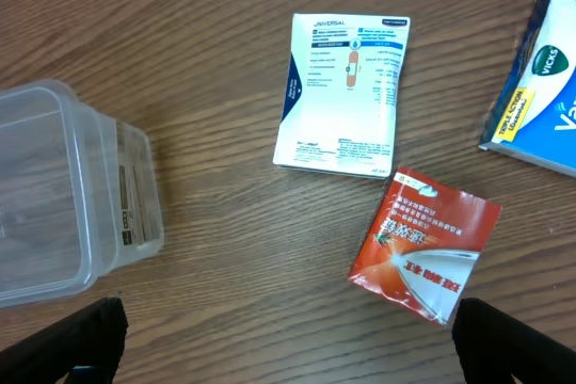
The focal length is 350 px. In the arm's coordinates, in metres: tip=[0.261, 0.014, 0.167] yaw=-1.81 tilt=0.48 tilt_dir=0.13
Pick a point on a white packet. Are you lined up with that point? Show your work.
White packet: at (347, 94)
Going straight down, the gripper lands at: (328, 239)
Error right in the image ≈ 0.014 m
Error up in the image ≈ 0.102 m
Image right, in the arm's axes = (cos(yaw), sin(yaw)) = (cos(-1.81), sin(-1.81)) = (-0.237, -0.972)
Image up, in the arm's axes = (-sin(yaw), cos(yaw)) = (0.972, -0.237)
Move = error right · image right + error up · image up = 0.014 · (-0.237, -0.972) + 0.102 · (0.972, -0.237) = (0.096, -0.038) m
Target = tip + move = (0.261, 0.014) + (0.096, -0.038) = (0.357, -0.024) m
Length of the move = √(0.096² + (-0.038)²) = 0.103 m
Lined up (within 0.02 m)? 0.103 ≥ 0.02, so no
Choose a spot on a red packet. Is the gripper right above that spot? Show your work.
Red packet: at (427, 245)
Going straight down, the gripper lands at: (328, 239)
Error right in the image ≈ 0.067 m
Error up in the image ≈ 0.001 m
Image right, in the arm's axes = (cos(yaw), sin(yaw)) = (cos(-1.81), sin(-1.81)) = (-0.237, -0.972)
Image up, in the arm's axes = (-sin(yaw), cos(yaw)) = (0.972, -0.237)
Move = error right · image right + error up · image up = 0.067 · (-0.237, -0.972) + 0.001 · (0.972, -0.237) = (-0.015, -0.065) m
Target = tip + move = (0.261, 0.014) + (-0.015, -0.065) = (0.246, -0.051) m
Length of the move = √((-0.015)² + (-0.065)²) = 0.067 m
Lined up (within 0.02 m)? 0.067 ≥ 0.02, so no
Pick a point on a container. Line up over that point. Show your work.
Container: at (48, 203)
Going straight down, the gripper lands at: (328, 239)
Error right in the image ≈ -0.267 m
Error up in the image ≈ 0.024 m
Image right, in the arm's axes = (cos(yaw), sin(yaw)) = (cos(-1.81), sin(-1.81)) = (-0.237, -0.972)
Image up, in the arm's axes = (-sin(yaw), cos(yaw)) = (0.972, -0.237)
Move = error right · image right + error up · image up = -0.267 · (-0.237, -0.972) + 0.024 · (0.972, -0.237) = (0.087, 0.254) m
Target = tip + move = (0.261, 0.014) + (0.087, 0.254) = (0.348, 0.268) m
Length of the move = √(0.087² + 0.254²) = 0.268 m
Already lined up (within 0.02 m)? 0.268 ≥ 0.02, so no
